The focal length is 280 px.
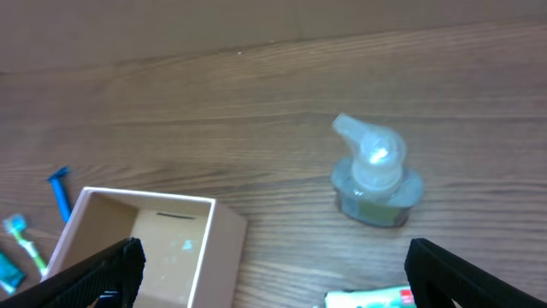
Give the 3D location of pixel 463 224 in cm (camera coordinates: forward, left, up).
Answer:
(30.3, -21.3, -7.9)

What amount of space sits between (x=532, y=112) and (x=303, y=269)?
1.108ft

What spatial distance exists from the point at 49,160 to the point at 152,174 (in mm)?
259

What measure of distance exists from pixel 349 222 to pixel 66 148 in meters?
0.550

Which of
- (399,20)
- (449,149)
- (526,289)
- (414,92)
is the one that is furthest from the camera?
(399,20)

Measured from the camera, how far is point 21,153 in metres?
0.574

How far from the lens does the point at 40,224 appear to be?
18.60 inches

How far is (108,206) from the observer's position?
37.4 cm

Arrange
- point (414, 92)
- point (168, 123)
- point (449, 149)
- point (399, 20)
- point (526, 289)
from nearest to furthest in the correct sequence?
point (526, 289), point (449, 149), point (414, 92), point (399, 20), point (168, 123)

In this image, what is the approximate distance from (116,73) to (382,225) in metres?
0.609

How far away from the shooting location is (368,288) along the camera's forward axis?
0.302 meters

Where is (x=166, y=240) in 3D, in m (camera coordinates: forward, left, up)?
(0.394, 0.150, -0.126)

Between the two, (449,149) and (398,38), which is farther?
(398,38)

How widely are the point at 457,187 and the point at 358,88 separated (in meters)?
0.190

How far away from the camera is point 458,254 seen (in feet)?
0.961

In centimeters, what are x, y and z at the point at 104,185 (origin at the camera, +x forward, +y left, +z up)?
(47.4, 28.6, -5.6)

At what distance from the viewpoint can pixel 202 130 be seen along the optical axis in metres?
0.468

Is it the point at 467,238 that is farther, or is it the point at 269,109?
the point at 269,109

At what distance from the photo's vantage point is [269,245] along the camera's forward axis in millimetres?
352

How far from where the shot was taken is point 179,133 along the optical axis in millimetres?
479

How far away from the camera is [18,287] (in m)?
0.429

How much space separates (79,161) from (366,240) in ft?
1.694
